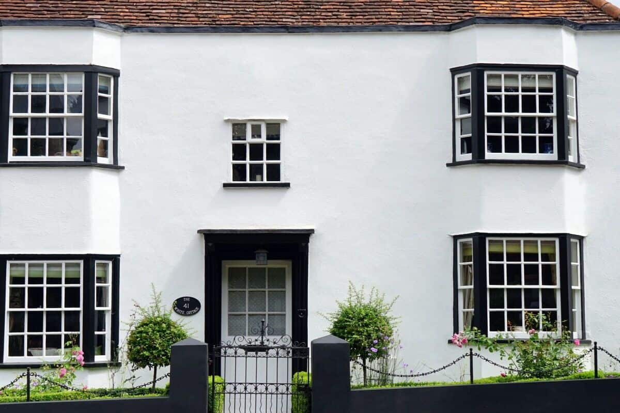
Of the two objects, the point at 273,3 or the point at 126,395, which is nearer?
the point at 126,395

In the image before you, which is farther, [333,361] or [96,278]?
[96,278]

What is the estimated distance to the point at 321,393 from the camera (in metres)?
15.1

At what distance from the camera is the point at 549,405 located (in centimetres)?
1580

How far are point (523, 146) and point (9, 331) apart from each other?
380 inches

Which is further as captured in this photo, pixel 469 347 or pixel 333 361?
pixel 469 347

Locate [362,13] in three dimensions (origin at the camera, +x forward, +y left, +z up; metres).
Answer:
(19.53, -0.99, 3.67)

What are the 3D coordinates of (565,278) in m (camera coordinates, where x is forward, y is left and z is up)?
(18.12, -4.49, -1.26)

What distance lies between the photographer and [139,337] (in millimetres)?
17281

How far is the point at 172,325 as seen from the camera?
690 inches

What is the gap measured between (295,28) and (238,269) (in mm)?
4591

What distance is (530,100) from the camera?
18.6 meters

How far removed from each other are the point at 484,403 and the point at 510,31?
6866 millimetres

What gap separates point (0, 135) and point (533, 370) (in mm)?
10022

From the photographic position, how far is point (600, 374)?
16391 mm

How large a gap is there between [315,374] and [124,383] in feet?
14.7

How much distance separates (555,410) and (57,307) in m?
8.53

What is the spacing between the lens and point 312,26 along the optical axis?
62.4 feet

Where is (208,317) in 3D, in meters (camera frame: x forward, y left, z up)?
(18.45, 1.82, -1.99)

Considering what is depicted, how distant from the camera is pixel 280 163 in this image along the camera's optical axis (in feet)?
62.0

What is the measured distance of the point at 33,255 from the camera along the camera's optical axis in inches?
708
